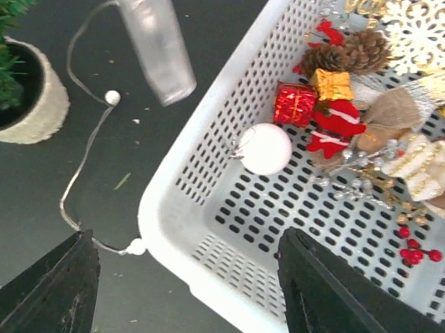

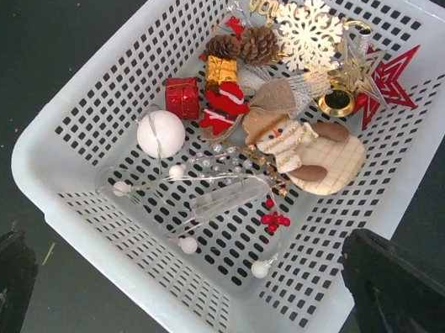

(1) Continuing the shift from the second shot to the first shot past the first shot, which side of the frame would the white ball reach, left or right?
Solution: right
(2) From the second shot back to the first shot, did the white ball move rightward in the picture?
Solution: yes
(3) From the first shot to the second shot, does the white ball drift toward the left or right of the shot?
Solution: left
